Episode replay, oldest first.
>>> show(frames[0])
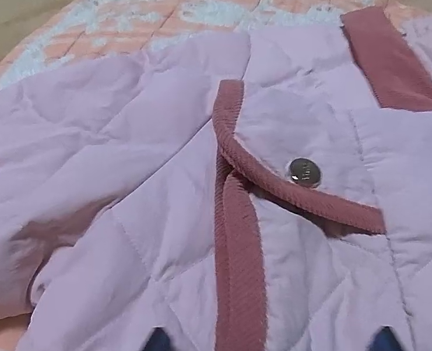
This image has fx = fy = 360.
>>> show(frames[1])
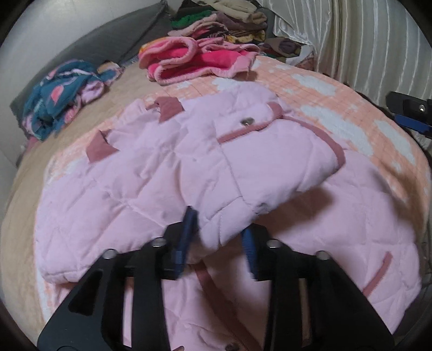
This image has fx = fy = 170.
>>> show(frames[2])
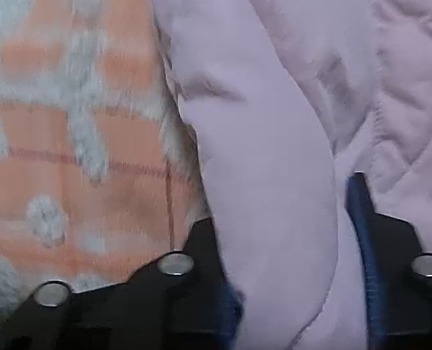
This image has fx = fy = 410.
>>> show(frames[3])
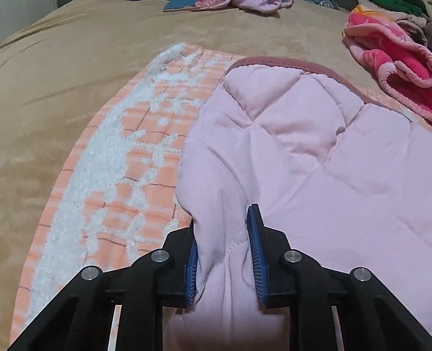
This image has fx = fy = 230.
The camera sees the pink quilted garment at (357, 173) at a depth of 14.2 cm.
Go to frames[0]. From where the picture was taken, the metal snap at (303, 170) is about 14.5 cm away.
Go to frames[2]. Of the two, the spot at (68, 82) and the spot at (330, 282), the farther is the spot at (68, 82).
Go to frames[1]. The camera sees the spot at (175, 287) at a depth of 13.0 cm.
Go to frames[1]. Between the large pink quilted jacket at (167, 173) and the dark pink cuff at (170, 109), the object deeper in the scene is the dark pink cuff.
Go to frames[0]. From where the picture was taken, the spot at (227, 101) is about 16.5 cm away.
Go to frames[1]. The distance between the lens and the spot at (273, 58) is 110.1 cm.
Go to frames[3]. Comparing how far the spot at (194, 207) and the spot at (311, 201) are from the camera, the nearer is the spot at (194, 207).
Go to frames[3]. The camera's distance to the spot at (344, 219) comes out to 12.0 cm.
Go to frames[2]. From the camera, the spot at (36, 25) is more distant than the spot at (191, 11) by 3.5 cm.
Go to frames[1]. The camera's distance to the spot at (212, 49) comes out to 52.6 cm.
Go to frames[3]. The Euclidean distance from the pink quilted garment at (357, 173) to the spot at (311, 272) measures 10.5 cm.
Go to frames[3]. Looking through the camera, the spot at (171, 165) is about 25.8 cm away.
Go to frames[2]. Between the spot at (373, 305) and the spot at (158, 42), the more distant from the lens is the spot at (158, 42).
